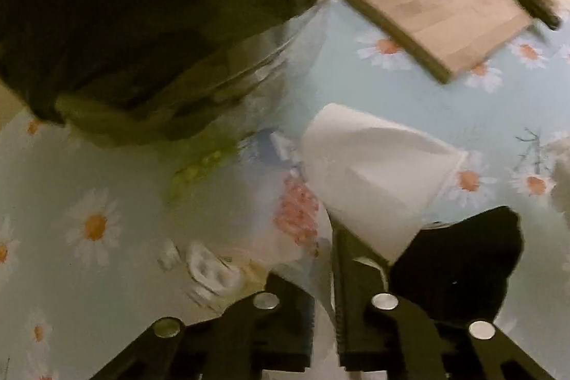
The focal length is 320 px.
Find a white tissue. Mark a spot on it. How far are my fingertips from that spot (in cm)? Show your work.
Where the fingertips would meet: at (321, 244), depth ≈ 13.1 cm
White tissue: at (375, 173), depth ≈ 18.0 cm
Forward = object depth - fingertip depth = 18.0 - 13.1 = 4.9 cm
Right of the fingertips ≈ 3.1 cm
Down from the fingertips ≈ -2.8 cm
Straight-line distance = √(forward² + right² + down²) = √(4.9² + 3.1² + (-2.8)²) = 6.4 cm
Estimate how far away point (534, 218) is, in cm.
22.6
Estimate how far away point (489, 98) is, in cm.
27.6
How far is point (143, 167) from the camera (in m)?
0.220
